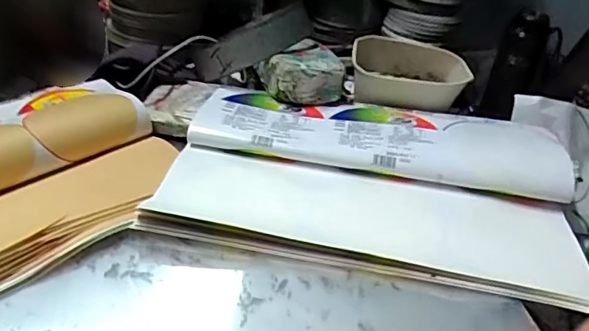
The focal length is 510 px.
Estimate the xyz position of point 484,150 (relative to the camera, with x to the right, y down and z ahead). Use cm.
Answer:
(24.8, -2.0, 66.6)

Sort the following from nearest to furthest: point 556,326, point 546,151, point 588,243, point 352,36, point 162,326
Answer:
point 162,326
point 556,326
point 546,151
point 588,243
point 352,36

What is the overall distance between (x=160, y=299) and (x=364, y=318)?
0.184 m

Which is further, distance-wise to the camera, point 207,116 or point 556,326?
point 207,116

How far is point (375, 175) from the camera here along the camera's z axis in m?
0.641

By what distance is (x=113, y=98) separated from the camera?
649mm

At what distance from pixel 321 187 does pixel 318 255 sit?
13.9 centimetres

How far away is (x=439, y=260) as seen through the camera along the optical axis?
624mm

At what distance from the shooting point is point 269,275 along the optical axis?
491mm

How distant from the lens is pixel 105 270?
1.551 feet

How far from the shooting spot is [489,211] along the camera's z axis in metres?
0.631

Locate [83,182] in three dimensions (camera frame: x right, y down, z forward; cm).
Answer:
(-23.7, 1.9, 57.1)

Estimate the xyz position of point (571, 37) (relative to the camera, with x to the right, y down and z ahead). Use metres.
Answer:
(0.460, -0.213, 0.846)

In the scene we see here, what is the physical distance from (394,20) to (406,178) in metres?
0.370

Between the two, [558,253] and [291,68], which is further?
[291,68]

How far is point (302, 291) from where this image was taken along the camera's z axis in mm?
472

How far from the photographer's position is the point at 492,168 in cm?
65.0

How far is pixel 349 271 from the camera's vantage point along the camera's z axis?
495 millimetres

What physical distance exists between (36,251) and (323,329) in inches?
10.56

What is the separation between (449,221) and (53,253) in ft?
1.451

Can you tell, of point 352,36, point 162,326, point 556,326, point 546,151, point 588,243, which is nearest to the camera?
point 162,326

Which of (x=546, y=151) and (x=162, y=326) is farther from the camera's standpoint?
(x=546, y=151)

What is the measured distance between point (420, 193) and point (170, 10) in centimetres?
46.1
